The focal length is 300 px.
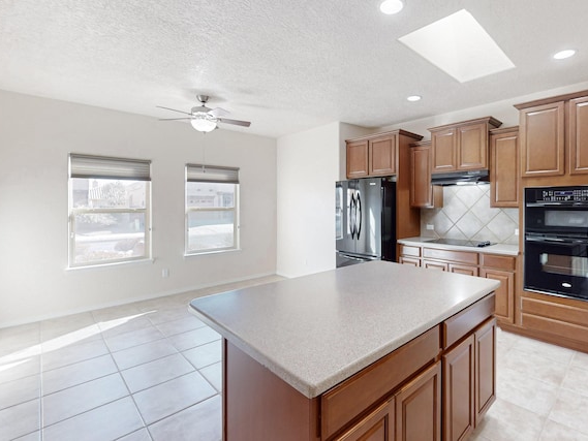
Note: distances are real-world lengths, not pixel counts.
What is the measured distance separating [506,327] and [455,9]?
10.4ft

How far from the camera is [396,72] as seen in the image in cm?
305

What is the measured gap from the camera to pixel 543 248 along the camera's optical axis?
3078 millimetres

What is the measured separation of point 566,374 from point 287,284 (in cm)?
255

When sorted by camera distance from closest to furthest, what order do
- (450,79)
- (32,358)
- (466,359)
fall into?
(466,359), (32,358), (450,79)

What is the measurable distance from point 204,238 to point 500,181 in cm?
428

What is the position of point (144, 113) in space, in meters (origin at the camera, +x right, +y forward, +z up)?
(-2.14, 4.23, 1.53)

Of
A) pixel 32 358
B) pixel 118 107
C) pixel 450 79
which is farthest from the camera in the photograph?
pixel 118 107

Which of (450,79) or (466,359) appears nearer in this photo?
(466,359)

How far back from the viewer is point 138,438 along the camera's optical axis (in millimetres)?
1797

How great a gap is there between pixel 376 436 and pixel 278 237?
497 centimetres

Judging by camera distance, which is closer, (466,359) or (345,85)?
(466,359)

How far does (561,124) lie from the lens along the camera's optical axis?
2.96 meters

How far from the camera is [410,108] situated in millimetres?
4203

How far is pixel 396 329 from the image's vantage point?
1.22 m

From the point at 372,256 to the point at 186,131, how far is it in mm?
3428

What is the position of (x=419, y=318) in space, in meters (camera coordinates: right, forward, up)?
(0.54, 1.33, -0.43)

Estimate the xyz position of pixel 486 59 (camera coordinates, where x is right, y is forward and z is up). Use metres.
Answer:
(1.90, 3.07, 1.60)

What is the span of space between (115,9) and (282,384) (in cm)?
253

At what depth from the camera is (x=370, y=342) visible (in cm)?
110

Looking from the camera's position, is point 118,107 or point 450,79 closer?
point 450,79

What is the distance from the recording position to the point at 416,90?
11.6ft

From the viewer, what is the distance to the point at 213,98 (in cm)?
372
